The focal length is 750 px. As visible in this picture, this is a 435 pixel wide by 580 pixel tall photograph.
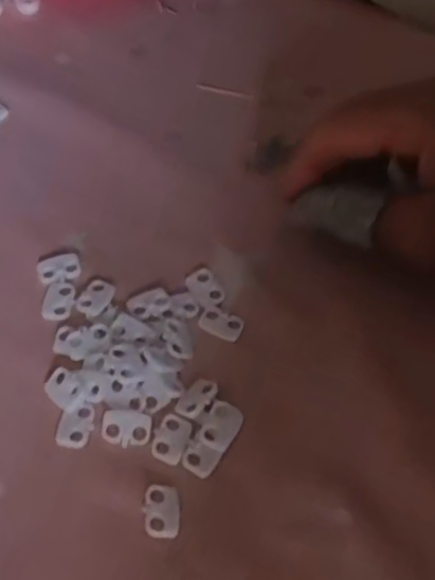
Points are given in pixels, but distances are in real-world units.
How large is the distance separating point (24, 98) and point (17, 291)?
0.124 m

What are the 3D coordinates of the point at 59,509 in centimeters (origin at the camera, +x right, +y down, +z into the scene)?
(-5.6, 7.8, 26.4)

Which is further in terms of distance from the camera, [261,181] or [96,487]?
[261,181]

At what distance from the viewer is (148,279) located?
327 mm

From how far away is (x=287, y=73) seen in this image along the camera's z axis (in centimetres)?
40.6

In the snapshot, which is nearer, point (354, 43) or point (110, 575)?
point (110, 575)

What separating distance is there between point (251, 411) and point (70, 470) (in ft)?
0.237

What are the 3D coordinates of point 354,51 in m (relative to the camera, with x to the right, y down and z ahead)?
(0.074, -0.129, 0.409)

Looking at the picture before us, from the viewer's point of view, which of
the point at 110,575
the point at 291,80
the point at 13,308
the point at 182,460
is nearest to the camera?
the point at 110,575

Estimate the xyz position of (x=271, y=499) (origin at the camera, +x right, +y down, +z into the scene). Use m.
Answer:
(0.019, 0.075, 0.275)

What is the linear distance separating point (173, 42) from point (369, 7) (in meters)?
0.114

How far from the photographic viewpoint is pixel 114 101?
391 mm

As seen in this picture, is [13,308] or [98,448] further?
[13,308]

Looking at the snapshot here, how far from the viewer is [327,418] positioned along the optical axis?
11.56 inches

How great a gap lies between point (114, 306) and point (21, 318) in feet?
0.130

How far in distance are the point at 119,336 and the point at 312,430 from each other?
8.5 centimetres

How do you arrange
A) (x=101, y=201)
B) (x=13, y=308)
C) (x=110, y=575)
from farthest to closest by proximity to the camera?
(x=101, y=201) → (x=13, y=308) → (x=110, y=575)

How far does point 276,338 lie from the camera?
31.4 centimetres

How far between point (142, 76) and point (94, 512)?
24.1 centimetres

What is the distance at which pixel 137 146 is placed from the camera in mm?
369

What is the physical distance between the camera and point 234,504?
0.894 feet

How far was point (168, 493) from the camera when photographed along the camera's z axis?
272mm

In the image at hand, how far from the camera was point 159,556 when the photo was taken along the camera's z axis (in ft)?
0.849
